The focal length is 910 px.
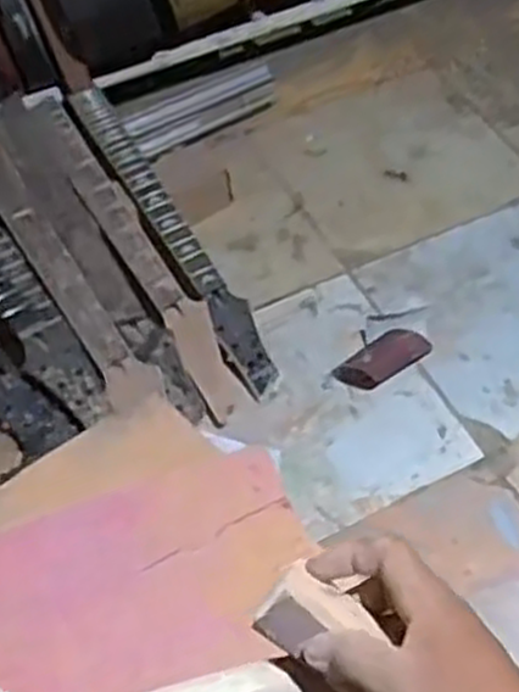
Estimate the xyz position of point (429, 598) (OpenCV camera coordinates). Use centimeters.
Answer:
(8.5, 12.6, 44.0)

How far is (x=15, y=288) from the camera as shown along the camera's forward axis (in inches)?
53.29

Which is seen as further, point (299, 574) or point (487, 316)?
point (487, 316)

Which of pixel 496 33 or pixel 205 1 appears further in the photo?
pixel 496 33

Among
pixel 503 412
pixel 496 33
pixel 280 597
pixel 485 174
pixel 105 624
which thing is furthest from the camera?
pixel 496 33

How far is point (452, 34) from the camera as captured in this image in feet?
6.17

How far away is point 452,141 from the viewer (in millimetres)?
1611

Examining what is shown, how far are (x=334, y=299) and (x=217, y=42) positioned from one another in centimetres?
58.2

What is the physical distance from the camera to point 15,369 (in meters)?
1.29

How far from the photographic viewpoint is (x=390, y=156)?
1.60m

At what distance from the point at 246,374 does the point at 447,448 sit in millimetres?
305

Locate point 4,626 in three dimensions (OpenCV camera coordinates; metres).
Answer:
(-0.193, 0.214, 0.694)

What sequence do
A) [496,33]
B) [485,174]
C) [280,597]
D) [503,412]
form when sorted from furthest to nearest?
1. [496,33]
2. [485,174]
3. [503,412]
4. [280,597]

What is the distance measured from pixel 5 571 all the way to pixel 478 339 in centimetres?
82.4

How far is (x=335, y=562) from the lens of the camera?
0.47 m

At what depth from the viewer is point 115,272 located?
4.481ft

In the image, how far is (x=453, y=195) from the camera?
152.0cm

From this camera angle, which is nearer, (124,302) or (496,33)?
(124,302)

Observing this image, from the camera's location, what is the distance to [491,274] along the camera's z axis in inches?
55.52

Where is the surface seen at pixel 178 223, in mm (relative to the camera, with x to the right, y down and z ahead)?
(-121, -184, 1421)

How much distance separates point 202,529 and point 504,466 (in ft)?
1.99

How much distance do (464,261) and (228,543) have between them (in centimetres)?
83.8

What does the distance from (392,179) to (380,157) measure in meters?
0.06
